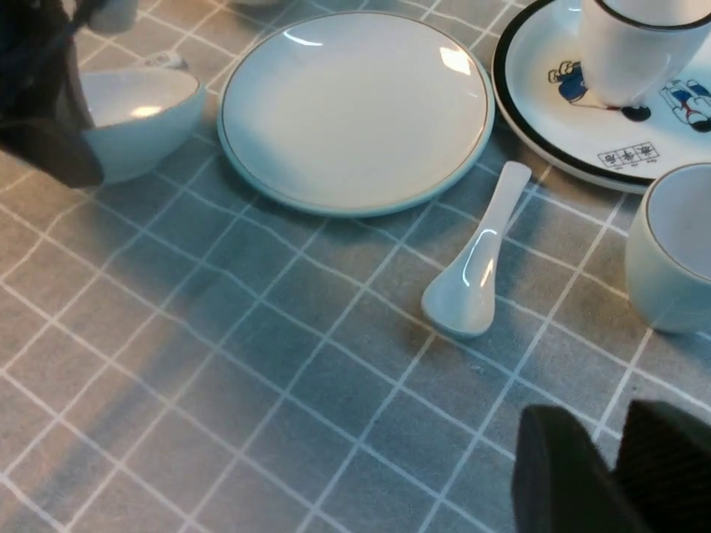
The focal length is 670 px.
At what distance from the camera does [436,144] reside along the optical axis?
44.1cm

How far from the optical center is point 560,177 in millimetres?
433

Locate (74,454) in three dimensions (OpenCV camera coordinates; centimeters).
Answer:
(-14.7, 9.9, 35.0)

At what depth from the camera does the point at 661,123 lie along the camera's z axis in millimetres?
444

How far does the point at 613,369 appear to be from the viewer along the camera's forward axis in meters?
0.362

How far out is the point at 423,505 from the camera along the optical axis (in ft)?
1.079

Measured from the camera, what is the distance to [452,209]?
422 mm

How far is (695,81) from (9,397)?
47.3 cm

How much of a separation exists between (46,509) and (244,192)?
8.45 inches

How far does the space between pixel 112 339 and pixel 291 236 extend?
0.396 ft

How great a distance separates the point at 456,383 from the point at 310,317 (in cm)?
9.1

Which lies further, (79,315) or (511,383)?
(79,315)

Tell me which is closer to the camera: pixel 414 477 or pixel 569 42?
pixel 414 477

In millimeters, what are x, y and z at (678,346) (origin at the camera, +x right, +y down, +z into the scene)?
(176, 43, 368)

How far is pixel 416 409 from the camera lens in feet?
1.166

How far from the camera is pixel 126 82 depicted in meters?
0.448

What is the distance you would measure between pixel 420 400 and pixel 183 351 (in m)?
0.136

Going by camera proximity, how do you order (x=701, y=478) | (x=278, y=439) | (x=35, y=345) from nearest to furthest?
(x=701, y=478)
(x=278, y=439)
(x=35, y=345)

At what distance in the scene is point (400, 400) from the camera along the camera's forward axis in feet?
1.175

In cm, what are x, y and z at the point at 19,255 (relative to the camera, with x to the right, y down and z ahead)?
(-21.0, -0.7, 42.0)

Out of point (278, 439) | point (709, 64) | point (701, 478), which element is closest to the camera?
point (701, 478)

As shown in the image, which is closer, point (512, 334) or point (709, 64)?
point (512, 334)

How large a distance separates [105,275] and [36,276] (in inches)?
1.68
